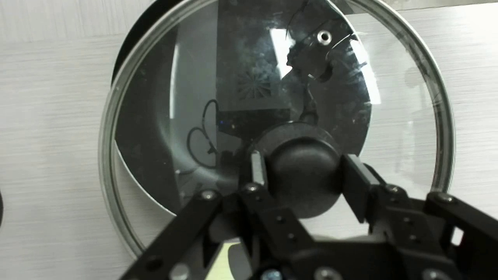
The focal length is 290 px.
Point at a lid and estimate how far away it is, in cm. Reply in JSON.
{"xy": [239, 66], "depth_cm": 20.1}
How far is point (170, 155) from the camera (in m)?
0.213
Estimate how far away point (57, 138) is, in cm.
38.2
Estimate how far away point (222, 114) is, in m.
0.207
